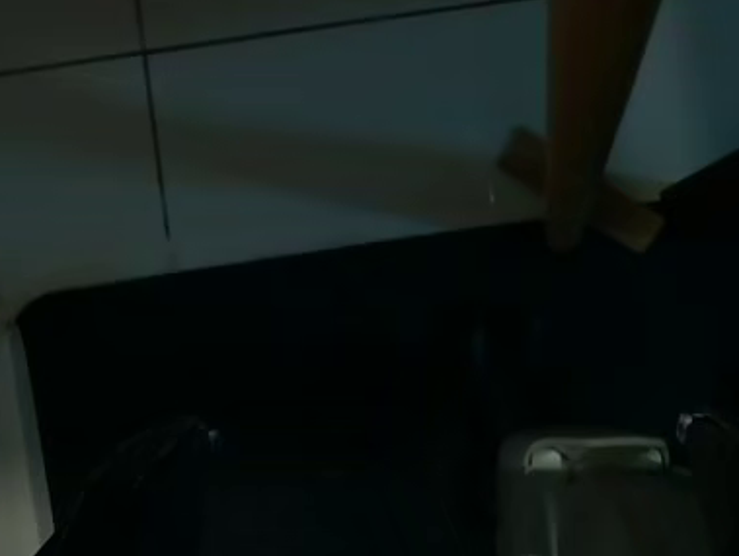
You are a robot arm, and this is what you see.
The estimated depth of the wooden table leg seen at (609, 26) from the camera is 0.306 metres.
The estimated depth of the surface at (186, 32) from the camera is 0.683 metres.
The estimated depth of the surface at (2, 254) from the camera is 0.672 metres.
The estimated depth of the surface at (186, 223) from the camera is 0.670 metres.
